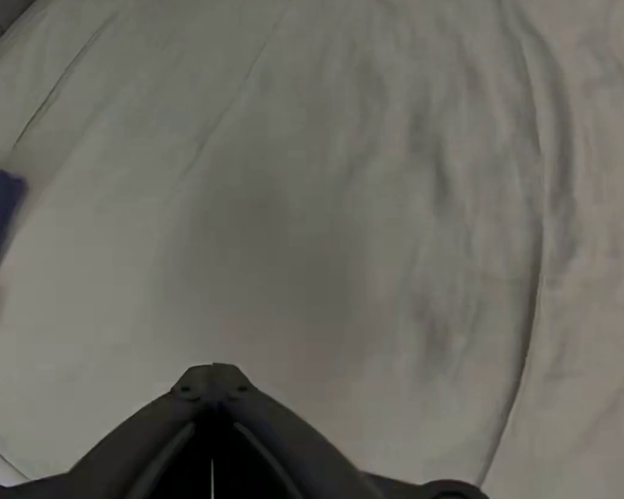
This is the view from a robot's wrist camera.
Q: For this image, determine the depth of the spot at (478,431). Report lengths in cm. Digits only.
A: 14.5
Q: Now determine: the spot at (100,248) or the spot at (383,360), which is farther from the camera?
A: spot at (100,248)
Q: How far is the spot at (243,307) from where the picture was taken in cm? Digits only.
A: 18.0
Q: Determine whether the spot at (194,71) is positioned at a distance of less than 20 cm from the camera. Reply YES or NO.
A: NO
Q: I want to know how far the spot at (141,128) is from the camera. Report lengths in cm. Digits only.
A: 24.3
Q: Is the spot at (124,133) at less than 11 cm from the camera? Reply YES or NO.
A: NO
